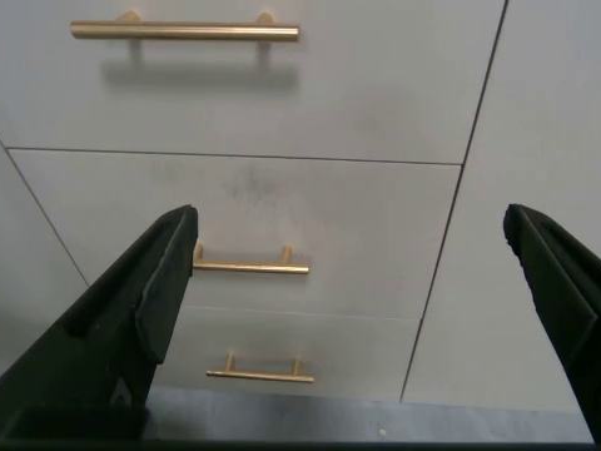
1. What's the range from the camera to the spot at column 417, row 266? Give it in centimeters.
Looking through the camera, the spot at column 417, row 266 is about 43 cm away.
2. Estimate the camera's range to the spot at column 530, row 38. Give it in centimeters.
From the lens, the spot at column 530, row 38 is about 26 cm away.
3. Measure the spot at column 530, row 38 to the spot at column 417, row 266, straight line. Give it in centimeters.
A straight line from the spot at column 530, row 38 to the spot at column 417, row 266 would be 24 cm long.
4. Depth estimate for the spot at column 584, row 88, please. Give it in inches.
In camera coordinates, the spot at column 584, row 88 has a depth of 11 in.
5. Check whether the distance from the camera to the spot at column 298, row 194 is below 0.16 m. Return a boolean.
False
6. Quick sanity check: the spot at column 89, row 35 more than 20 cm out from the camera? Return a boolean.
True
